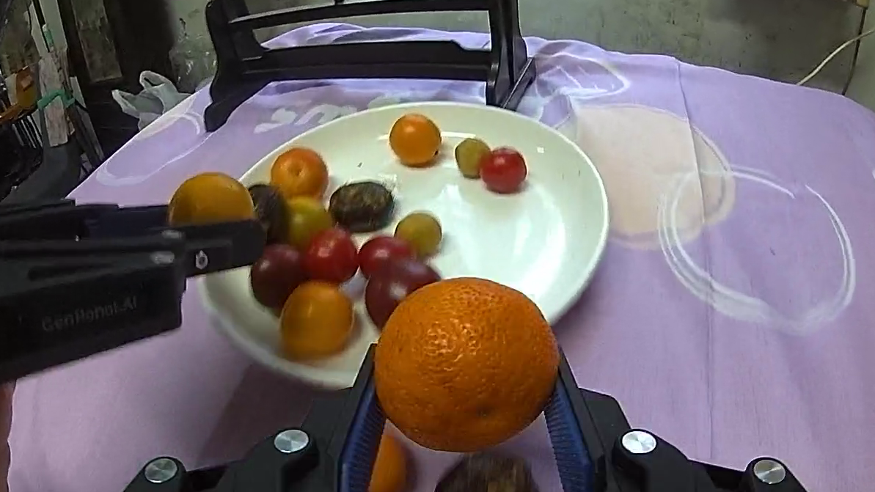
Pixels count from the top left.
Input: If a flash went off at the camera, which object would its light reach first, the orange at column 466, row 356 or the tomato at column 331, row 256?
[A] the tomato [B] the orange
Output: B
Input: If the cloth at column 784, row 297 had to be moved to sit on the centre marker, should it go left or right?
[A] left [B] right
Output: A
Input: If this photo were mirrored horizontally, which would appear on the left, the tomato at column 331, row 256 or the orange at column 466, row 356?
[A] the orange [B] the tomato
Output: A
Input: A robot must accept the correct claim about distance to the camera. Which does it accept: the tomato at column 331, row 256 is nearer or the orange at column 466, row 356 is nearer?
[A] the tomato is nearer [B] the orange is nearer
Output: B
